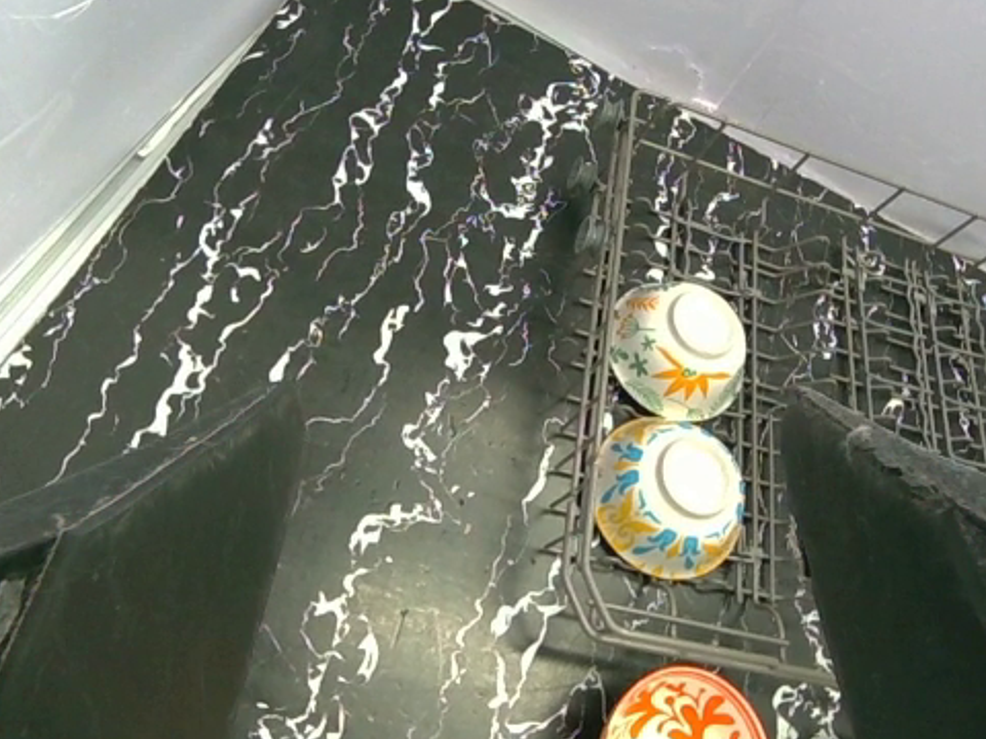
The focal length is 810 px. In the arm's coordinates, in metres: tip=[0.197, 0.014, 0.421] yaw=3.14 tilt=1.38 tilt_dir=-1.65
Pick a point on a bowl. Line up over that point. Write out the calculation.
Bowl: pixel (668, 493)
Where the gripper would land: (311, 628)
Gap right in the picture ≈ 0.216 m
Gap up in the picture ≈ 0.089 m
Picture right, in the arm's axes = (cos(yaw), sin(yaw)) = (cos(3.14), sin(3.14)) = (-1.000, 0.002)
Picture up, in the arm's axes = (-sin(yaw), cos(yaw)) = (-0.002, -1.000)
Move = gap right × picture right + gap up × picture up = 0.216 × (-1.000, 0.002) + 0.089 × (-0.002, -1.000) = (-0.216, -0.089) m
Target = tip + move = (0.197, 0.014) + (-0.216, -0.089) = (-0.019, -0.075) m
Distance to move = √((-0.216)² + (-0.089)²) = 0.234 m
Already lined up (within 0.02 m)? 0.234 ≥ 0.02, so no
